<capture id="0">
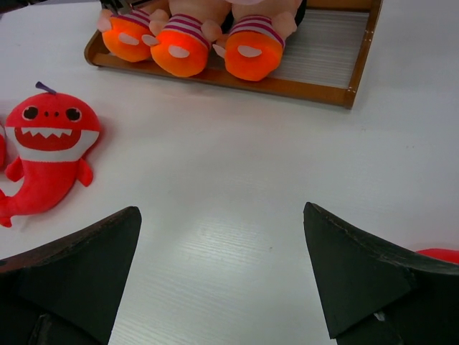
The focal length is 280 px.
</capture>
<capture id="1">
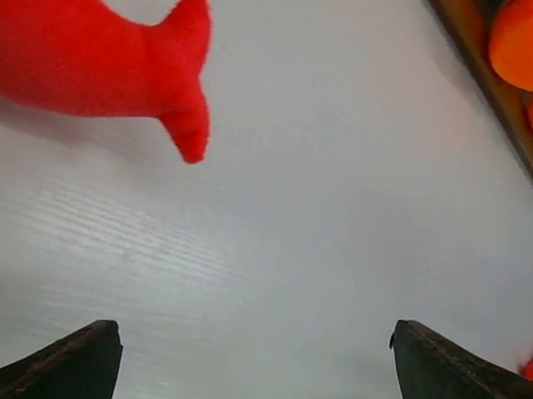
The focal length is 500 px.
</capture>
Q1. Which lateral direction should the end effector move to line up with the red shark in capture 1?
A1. Left.

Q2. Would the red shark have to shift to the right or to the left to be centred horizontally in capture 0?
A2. Right.

